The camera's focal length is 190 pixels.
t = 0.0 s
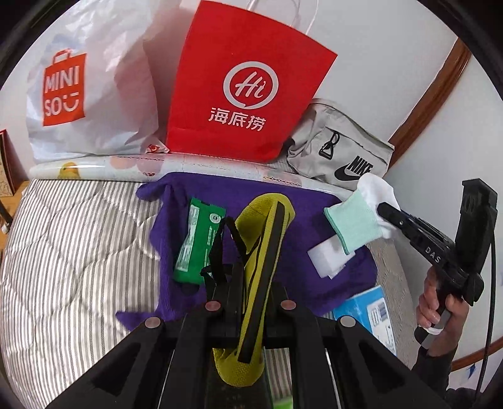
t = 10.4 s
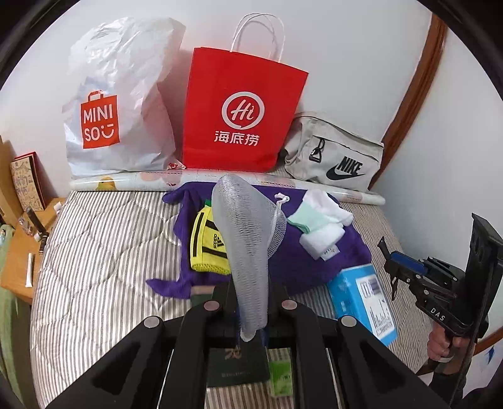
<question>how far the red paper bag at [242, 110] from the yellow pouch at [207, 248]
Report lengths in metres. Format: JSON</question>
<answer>{"estimate_m": 0.269}</answer>
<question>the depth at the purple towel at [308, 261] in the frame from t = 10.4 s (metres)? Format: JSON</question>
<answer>{"estimate_m": 0.335}</answer>
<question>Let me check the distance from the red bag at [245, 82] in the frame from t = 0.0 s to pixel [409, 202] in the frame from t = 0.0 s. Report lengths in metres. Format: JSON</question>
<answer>{"estimate_m": 0.670}</answer>
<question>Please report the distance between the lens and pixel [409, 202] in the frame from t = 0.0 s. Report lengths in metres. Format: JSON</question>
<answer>{"estimate_m": 0.519}</answer>
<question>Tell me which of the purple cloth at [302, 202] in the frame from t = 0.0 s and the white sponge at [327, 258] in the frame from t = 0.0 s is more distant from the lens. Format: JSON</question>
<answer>{"estimate": "purple cloth"}</answer>
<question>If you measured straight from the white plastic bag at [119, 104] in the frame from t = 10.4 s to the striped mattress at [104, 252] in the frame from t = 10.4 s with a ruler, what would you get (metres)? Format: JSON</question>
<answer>{"estimate_m": 0.244}</answer>
